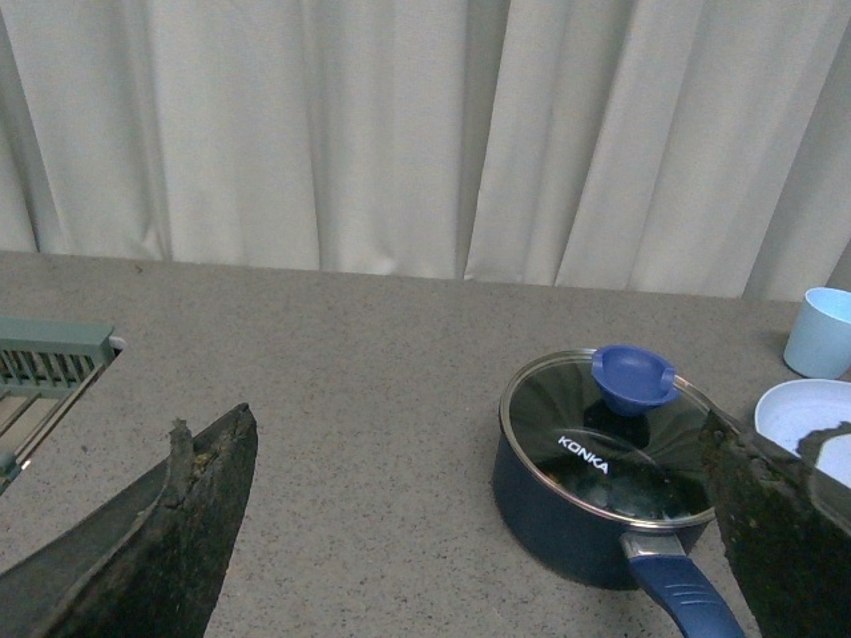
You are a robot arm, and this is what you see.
- Left/right offset of the lid at 589,457 with respect to the end effector?
(1) left: 9.7 cm
(2) right: 9.7 cm
- (2) right: 9.7 cm
- Is it an upward or downward move in the gripper's image to point at the lid at 589,457?
(1) up
(2) down
- (2) down
- Along the approach vector, what's the offset from the TCP to the lid at 589,457?
(1) 17.5 cm
(2) 10.7 cm
- (1) 17.5 cm
